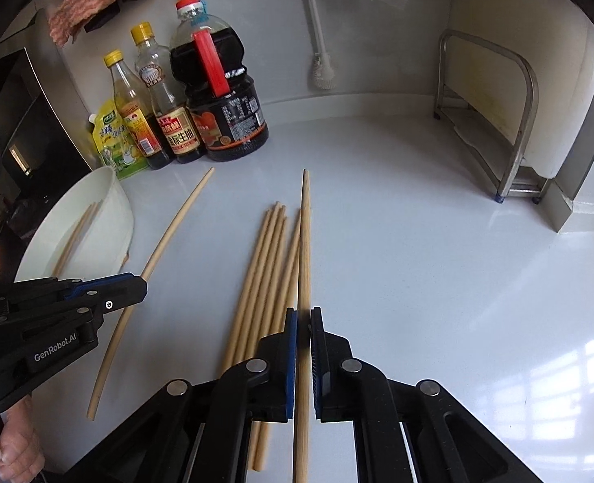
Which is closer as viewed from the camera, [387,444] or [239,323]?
[387,444]

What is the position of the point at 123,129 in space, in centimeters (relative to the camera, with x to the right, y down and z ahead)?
(-34.4, -22.9, 37.4)

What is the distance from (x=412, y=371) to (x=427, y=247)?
0.110 metres

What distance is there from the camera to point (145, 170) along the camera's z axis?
425 mm

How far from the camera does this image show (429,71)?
0.296m

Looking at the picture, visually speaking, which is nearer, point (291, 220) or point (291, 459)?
point (291, 459)

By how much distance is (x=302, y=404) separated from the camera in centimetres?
9.8

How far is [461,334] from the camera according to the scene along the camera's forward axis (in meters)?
0.151

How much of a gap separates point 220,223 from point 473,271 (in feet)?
0.856

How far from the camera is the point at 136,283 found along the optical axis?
0.475 ft

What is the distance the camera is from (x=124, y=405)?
155 mm

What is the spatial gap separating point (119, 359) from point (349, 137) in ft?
1.311

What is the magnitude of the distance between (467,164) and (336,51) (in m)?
0.250

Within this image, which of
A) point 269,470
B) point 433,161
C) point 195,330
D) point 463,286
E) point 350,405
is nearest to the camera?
point 350,405

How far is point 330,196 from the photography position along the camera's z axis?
0.866ft

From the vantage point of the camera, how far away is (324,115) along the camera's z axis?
0.384 m

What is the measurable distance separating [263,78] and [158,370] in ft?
1.383

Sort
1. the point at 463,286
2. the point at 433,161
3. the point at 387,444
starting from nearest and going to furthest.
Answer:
the point at 387,444 → the point at 463,286 → the point at 433,161

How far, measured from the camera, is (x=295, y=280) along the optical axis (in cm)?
20.6

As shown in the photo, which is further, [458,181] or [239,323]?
[458,181]

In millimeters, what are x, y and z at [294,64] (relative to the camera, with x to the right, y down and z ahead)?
(-6, -281, 325)

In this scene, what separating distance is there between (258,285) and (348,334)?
0.280 ft

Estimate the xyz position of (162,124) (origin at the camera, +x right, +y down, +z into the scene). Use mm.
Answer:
(-208, -186, 321)
